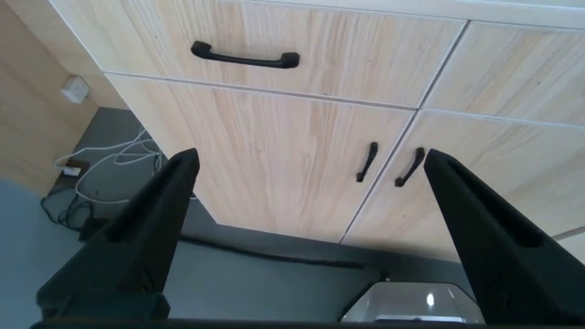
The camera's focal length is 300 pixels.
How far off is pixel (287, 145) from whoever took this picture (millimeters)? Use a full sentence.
The camera sees pixel (287, 145) at a depth of 496 millimeters.
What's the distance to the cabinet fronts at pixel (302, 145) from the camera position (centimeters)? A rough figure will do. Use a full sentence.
From where the picture was taken, the cabinet fronts at pixel (302, 145) is about 49 centimeters away.
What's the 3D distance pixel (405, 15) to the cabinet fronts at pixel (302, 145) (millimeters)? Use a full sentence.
Taking depth into account, pixel (405, 15) and the cabinet fronts at pixel (302, 145) are 257 millimeters apart.
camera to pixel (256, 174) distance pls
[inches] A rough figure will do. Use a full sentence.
Pixel (256, 174) sits 24 inches from the camera.
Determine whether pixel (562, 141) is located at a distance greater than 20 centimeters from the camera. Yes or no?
yes
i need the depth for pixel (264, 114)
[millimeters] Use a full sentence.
Pixel (264, 114) has a depth from the camera of 431 millimeters.
